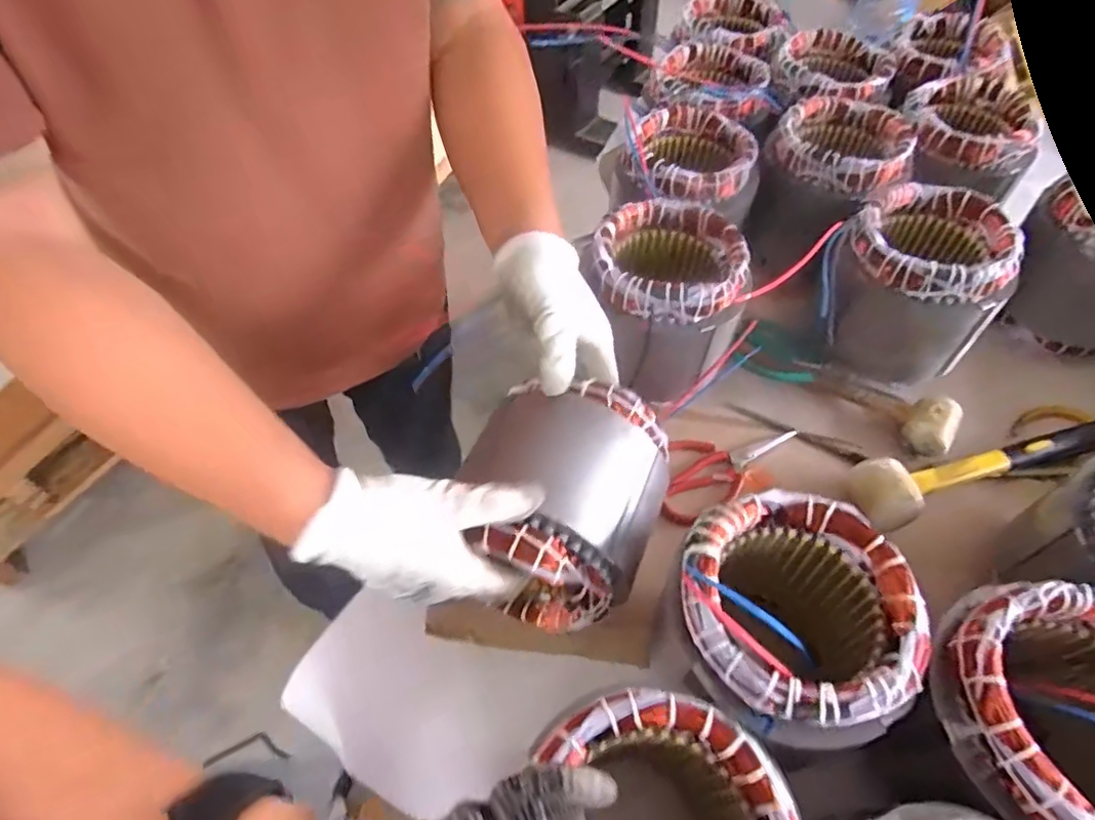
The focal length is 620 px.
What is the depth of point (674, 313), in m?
0.542
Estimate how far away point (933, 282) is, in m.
0.548
